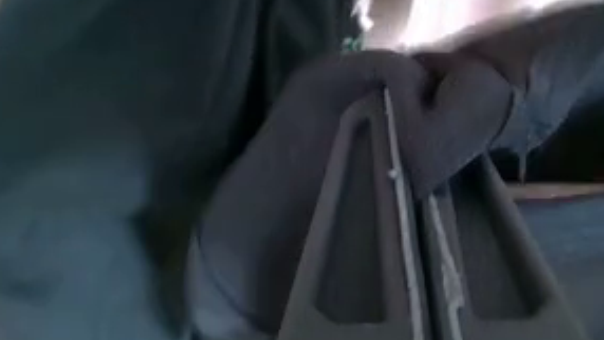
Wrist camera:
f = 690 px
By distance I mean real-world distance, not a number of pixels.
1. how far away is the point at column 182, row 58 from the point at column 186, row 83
0.9 centimetres
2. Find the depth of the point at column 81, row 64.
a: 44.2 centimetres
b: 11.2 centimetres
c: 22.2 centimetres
c
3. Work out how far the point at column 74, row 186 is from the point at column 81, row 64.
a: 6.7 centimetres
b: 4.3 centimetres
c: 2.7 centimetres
b
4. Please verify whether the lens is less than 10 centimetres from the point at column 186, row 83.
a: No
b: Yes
a
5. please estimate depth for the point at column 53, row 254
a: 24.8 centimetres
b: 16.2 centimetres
a
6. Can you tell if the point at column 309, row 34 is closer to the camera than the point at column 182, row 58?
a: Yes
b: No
b
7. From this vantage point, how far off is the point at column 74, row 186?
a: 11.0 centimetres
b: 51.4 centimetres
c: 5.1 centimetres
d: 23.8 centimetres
d
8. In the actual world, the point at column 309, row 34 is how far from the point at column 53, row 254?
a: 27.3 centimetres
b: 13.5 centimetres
b
